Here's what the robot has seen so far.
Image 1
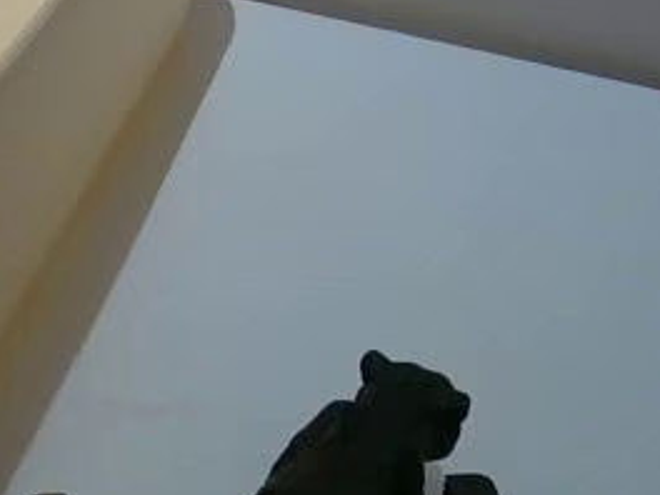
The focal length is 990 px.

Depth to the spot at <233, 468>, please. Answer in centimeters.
roughly 21.6 cm

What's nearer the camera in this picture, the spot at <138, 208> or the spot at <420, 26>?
the spot at <138, 208>

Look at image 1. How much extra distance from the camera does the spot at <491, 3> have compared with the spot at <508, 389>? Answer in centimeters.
roughly 11.1 cm

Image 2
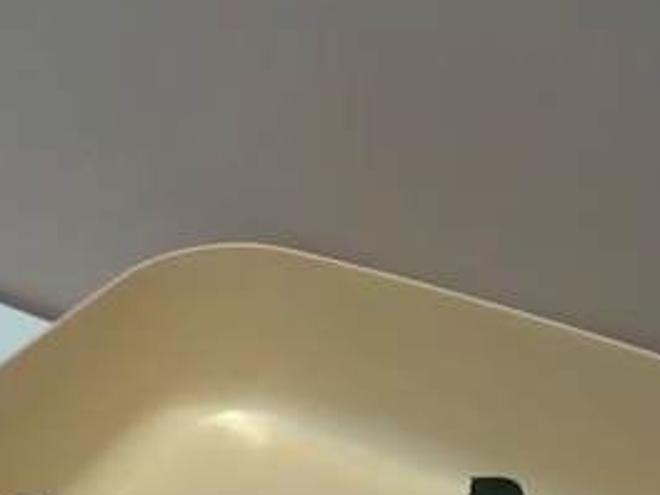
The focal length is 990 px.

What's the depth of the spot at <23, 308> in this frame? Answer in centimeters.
roughly 49.6 cm

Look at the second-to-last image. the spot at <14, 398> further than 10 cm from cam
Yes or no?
yes

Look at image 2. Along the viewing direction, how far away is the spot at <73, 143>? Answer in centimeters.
roughly 42.6 cm

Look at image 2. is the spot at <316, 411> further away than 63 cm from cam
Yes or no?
no

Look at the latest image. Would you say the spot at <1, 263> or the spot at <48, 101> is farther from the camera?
the spot at <1, 263>

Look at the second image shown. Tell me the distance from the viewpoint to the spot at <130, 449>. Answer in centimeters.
roughly 39.3 cm

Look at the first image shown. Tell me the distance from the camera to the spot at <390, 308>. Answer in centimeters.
roughly 26.0 cm

